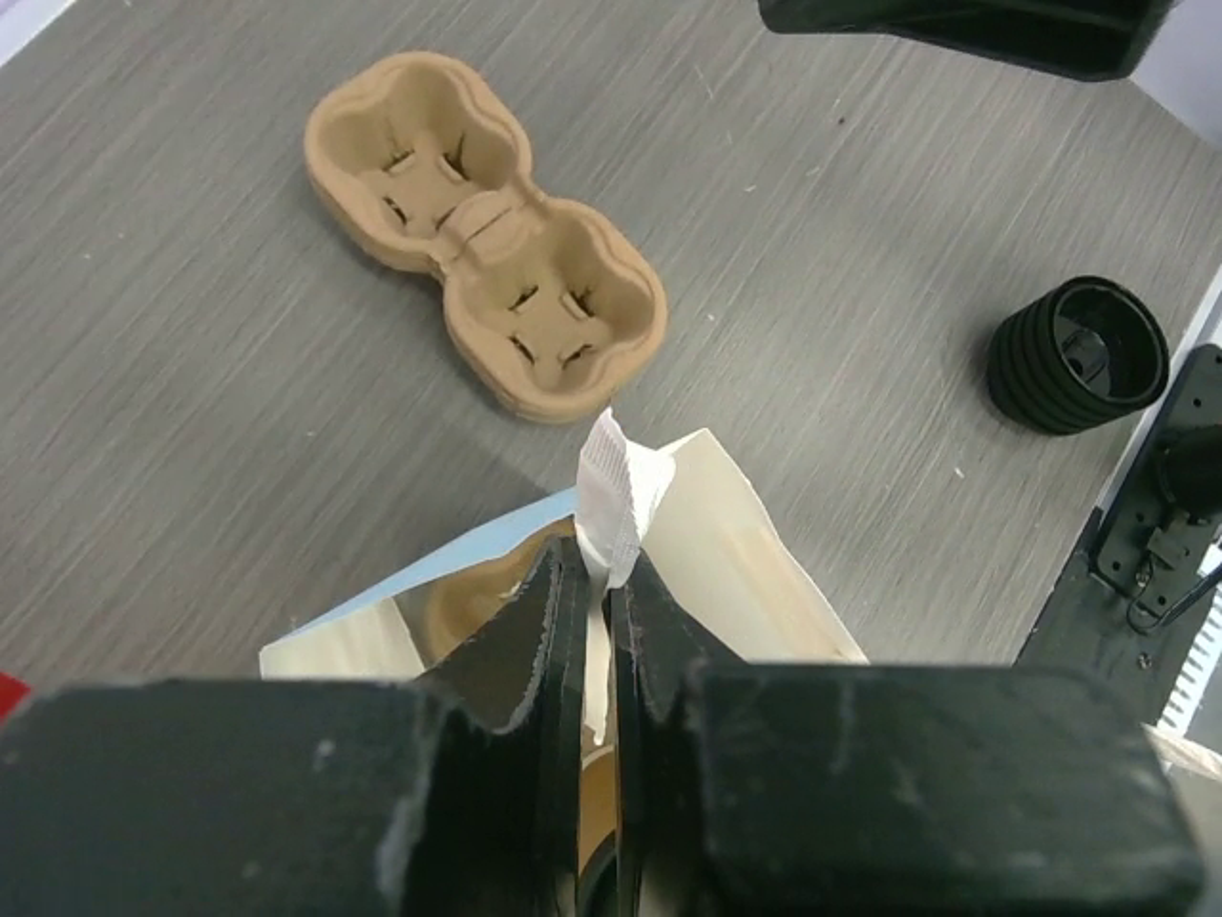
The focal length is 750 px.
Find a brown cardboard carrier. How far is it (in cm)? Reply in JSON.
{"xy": [417, 157], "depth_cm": 43.6}
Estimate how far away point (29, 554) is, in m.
0.389
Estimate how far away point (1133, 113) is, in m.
0.570
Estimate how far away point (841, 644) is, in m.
0.188
